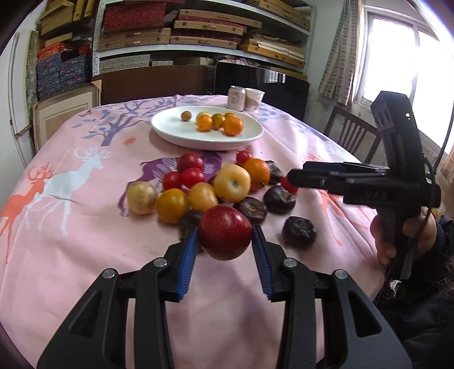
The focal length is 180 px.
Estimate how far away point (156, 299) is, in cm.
5.3
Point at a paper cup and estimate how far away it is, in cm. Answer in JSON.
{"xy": [254, 96], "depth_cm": 57.3}
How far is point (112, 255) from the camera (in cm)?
14.1
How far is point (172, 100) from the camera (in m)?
0.612
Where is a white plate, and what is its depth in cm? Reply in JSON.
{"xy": [167, 123], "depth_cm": 39.1}
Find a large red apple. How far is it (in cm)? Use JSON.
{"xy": [224, 230], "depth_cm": 10.7}
